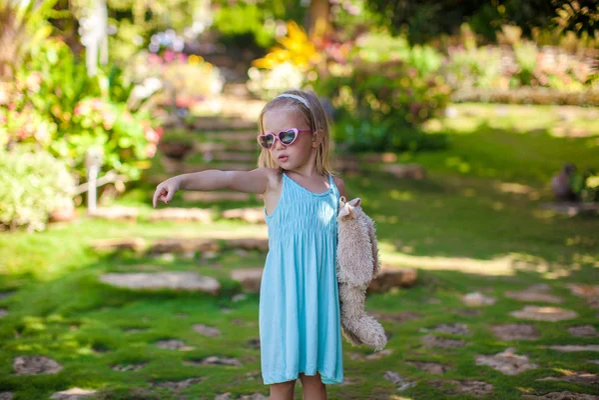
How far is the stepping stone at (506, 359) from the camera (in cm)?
359.6
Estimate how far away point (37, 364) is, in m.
3.611
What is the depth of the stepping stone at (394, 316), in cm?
460.5
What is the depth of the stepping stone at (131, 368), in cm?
364.1
